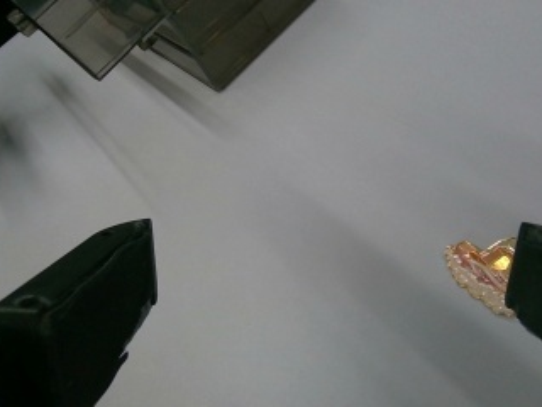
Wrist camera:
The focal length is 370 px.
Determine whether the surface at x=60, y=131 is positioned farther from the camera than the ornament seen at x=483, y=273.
yes

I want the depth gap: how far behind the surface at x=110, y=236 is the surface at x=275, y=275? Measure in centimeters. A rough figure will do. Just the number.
12

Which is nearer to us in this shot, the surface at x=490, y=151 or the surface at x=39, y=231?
surface at x=490, y=151

